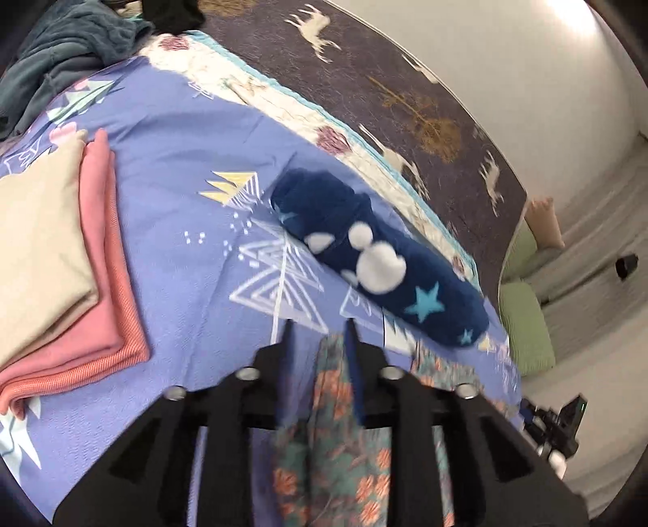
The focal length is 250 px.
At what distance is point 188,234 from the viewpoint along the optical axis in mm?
207

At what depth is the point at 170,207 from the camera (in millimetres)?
218

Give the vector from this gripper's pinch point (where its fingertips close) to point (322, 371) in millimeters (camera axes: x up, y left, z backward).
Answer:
(-47, -2, -47)

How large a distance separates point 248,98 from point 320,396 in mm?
549

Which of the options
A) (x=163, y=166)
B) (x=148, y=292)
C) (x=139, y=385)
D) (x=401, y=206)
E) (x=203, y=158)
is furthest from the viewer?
(x=401, y=206)

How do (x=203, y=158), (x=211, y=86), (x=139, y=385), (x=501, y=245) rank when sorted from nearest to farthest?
(x=139, y=385) < (x=203, y=158) < (x=211, y=86) < (x=501, y=245)

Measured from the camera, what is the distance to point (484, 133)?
83.7 cm

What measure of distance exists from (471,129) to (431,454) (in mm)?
1169

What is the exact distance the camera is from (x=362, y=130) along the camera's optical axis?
625mm

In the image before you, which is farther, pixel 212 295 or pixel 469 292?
pixel 469 292

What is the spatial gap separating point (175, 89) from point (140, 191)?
29.1cm

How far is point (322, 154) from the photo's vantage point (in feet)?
1.524

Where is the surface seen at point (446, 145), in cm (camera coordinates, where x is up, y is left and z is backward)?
(45.7, -48.6, -80.3)

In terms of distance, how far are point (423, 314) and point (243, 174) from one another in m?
0.325

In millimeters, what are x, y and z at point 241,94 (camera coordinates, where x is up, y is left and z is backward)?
(365, 171, -430)

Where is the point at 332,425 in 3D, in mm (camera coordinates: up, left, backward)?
(-111, -8, -145)

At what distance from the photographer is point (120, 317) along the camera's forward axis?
123 millimetres

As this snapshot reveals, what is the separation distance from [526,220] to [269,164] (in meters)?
1.414

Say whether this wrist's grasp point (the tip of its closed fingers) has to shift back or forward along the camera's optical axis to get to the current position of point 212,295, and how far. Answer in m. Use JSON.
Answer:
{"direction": "forward", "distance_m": 0.047}

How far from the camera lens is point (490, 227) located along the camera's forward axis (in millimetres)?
943

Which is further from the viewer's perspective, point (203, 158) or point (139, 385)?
point (203, 158)

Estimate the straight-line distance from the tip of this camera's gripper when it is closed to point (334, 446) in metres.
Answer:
0.086

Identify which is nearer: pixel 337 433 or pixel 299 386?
pixel 337 433

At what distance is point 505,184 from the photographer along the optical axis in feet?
3.041

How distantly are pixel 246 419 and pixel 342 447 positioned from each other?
0.112m

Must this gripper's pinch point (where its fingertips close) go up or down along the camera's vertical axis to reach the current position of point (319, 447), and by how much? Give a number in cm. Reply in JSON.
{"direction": "down", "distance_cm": 8.3}

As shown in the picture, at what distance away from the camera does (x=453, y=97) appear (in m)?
0.760
